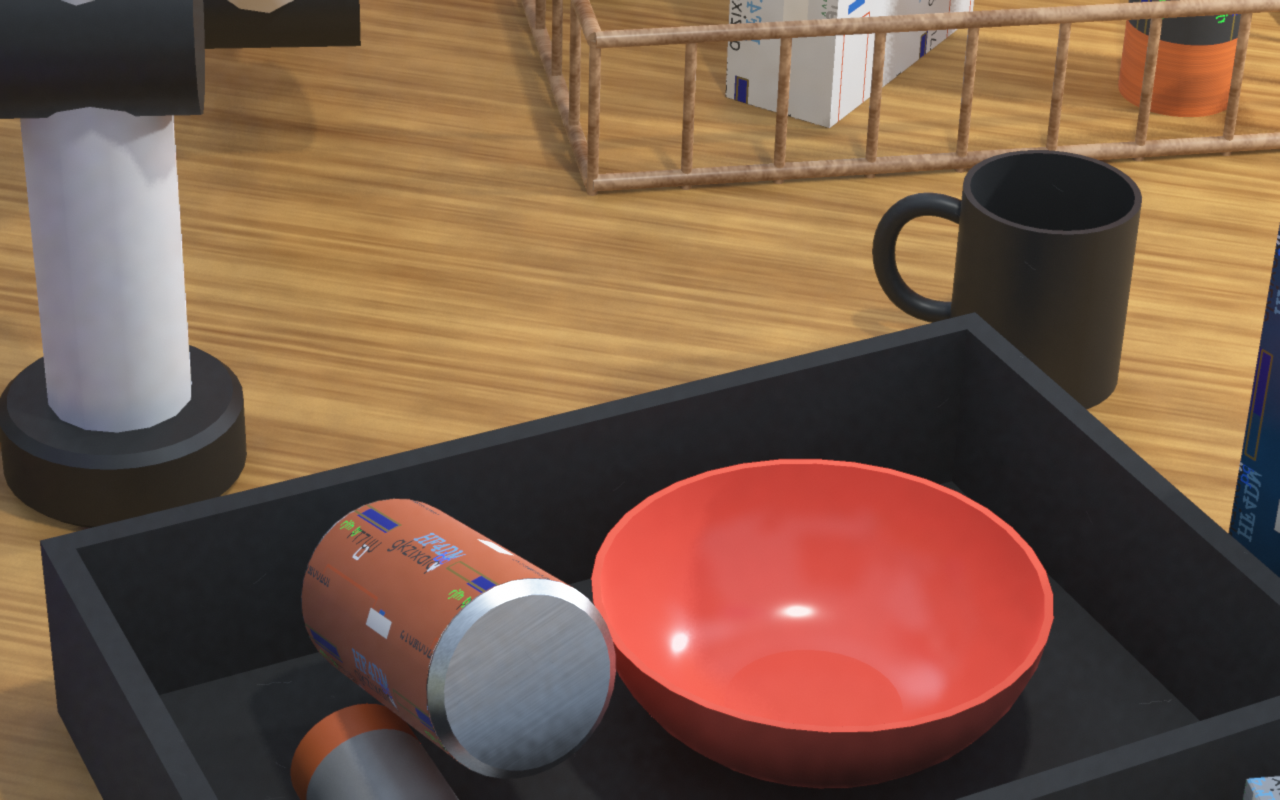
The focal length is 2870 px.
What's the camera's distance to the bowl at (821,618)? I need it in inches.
approximately 42.2 inches
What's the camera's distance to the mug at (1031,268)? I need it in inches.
approximately 46.4 inches
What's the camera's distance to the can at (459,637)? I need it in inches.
approximately 35.4 inches
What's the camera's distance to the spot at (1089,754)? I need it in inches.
approximately 40.2 inches
